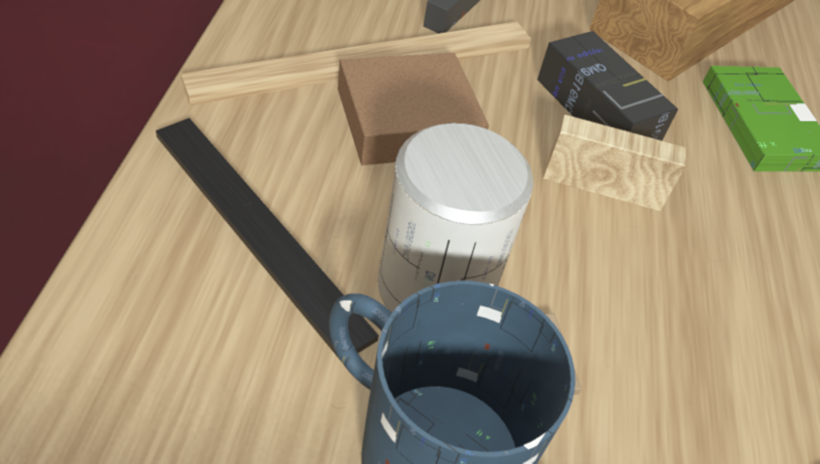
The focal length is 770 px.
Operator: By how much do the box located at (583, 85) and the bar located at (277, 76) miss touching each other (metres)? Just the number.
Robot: 0.04
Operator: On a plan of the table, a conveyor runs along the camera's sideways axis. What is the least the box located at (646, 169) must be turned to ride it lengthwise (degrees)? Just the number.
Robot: 15
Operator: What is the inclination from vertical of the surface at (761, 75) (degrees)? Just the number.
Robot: 90
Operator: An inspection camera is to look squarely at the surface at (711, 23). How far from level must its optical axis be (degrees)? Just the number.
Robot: 0
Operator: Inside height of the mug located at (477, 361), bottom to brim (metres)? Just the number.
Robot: 0.10
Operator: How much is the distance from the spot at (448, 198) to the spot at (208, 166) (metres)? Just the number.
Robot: 0.21
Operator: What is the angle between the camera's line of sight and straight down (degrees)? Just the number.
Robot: 41
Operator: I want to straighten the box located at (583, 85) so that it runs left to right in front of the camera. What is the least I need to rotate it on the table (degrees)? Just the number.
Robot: 60
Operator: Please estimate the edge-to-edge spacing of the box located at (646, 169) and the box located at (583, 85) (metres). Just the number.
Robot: 0.02
